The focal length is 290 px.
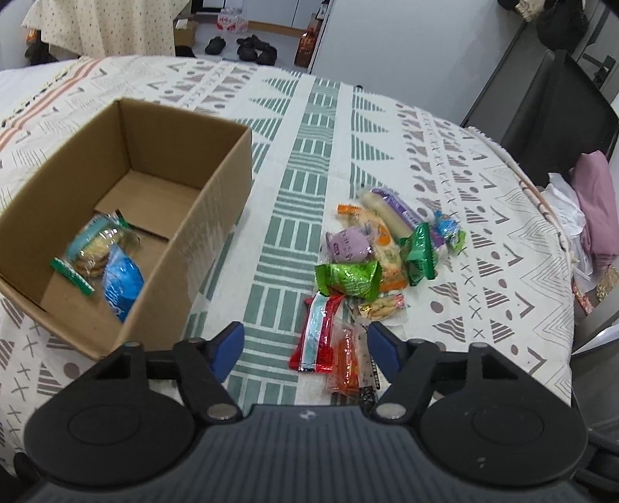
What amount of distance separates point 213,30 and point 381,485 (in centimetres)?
271.4

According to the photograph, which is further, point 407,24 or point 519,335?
point 407,24

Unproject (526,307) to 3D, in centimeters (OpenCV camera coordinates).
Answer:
(30.0, 6.9, 30.5)

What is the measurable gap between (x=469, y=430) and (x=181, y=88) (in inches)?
22.49

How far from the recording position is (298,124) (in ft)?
1.331

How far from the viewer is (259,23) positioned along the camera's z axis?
6.209 feet

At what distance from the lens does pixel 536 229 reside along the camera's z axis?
1.194 feet

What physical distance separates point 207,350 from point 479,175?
527mm

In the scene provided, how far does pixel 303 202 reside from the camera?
1.028 ft

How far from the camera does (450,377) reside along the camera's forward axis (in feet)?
0.265

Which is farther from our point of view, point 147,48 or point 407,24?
point 407,24

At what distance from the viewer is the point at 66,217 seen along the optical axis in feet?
0.623

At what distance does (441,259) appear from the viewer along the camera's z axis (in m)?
0.317

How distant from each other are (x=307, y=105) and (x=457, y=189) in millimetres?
286

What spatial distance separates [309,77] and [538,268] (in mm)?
552

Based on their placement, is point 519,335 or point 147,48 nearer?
point 519,335

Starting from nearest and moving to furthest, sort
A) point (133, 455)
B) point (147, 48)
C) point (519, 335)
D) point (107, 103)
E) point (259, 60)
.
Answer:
point (133, 455) → point (519, 335) → point (107, 103) → point (147, 48) → point (259, 60)

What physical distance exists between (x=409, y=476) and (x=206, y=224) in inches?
6.89

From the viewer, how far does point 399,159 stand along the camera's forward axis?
0.407 metres

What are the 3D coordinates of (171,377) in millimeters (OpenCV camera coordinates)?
(-46, 41, 84)

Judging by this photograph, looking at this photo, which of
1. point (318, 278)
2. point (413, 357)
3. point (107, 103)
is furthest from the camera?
point (107, 103)

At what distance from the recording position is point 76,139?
170 millimetres

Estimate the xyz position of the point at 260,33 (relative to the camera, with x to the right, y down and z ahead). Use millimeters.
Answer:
(-399, -1920, 1891)
